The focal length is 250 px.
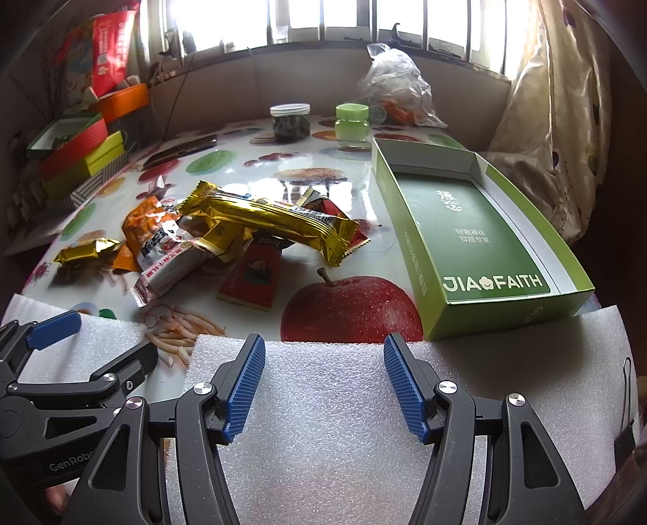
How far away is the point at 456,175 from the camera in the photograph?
27.3cm

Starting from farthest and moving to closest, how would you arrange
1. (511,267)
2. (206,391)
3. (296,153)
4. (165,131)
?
(165,131)
(296,153)
(511,267)
(206,391)

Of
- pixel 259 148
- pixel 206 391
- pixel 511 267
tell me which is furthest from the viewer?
pixel 259 148

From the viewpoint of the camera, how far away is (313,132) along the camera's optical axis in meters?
0.420

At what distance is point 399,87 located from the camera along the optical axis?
40.0cm

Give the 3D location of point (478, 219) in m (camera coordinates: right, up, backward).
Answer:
(0.154, 0.055, -0.207)

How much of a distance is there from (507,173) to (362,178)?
503 millimetres

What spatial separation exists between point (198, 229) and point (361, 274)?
15.3 cm

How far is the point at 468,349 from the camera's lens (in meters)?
0.120

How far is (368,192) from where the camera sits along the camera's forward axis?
0.801ft

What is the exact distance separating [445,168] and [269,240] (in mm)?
260

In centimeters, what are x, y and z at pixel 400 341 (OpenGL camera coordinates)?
(3.6, -3.0, -10.6)

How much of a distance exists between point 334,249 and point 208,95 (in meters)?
0.691

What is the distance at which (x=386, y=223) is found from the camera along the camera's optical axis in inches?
8.07

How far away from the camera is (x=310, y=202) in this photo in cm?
17.7

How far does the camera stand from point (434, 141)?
38.9cm

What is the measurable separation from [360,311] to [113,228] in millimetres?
311

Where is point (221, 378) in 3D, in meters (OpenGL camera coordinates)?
(-0.036, -0.037, -0.079)

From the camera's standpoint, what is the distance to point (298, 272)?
170mm

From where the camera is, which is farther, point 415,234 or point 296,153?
point 296,153

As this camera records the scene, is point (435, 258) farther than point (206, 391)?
Yes

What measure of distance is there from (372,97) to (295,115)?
223mm
